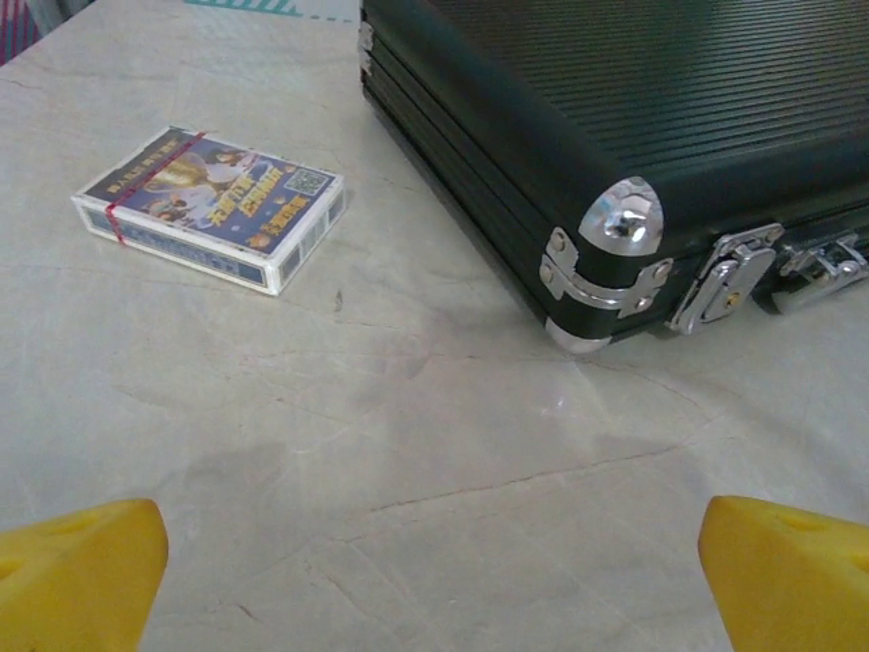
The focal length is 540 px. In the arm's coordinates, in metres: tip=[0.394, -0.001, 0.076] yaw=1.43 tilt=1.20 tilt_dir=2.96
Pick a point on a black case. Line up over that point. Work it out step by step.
Black case: at (611, 109)
Spot straight below the gripper: (408, 619)
Error right in the picture ≈ 0.058 m
Error up in the picture ≈ 0.131 m
Picture right, in the arm's axes = (cos(yaw), sin(yaw)) = (cos(1.43), sin(1.43)) = (0.140, 0.990)
Picture up, in the arm's axes = (-sin(yaw), cos(yaw)) = (-0.990, 0.140)
Move = error right × picture right + error up × picture up = 0.058 × (0.140, 0.990) + 0.131 × (-0.990, 0.140) = (-0.122, 0.076) m
New position = tip + move = (0.394, -0.001) + (-0.122, 0.076) = (0.272, 0.075) m
Length of the move = √((-0.122)² + 0.076²) = 0.144 m
Lined up before the move (within 0.02 m)? 0.144 ≥ 0.02, so no
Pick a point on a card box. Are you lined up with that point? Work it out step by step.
Card box: at (211, 204)
Spot straight below the gripper: (408, 619)
Error right in the picture ≈ -0.081 m
Error up in the picture ≈ 0.138 m
Picture right, in the arm's axes = (cos(yaw), sin(yaw)) = (cos(1.43), sin(1.43)) = (0.140, 0.990)
Picture up, in the arm's axes = (-sin(yaw), cos(yaw)) = (-0.990, 0.140)
Move = error right × picture right + error up × picture up = -0.081 × (0.140, 0.990) + 0.138 × (-0.990, 0.140) = (-0.148, -0.061) m
New position = tip + move = (0.394, -0.001) + (-0.148, -0.061) = (0.246, -0.062) m
Length of the move = √((-0.148)² + (-0.061)²) = 0.160 m
Lined up (within 0.02 m)? 0.160 ≥ 0.02, so no
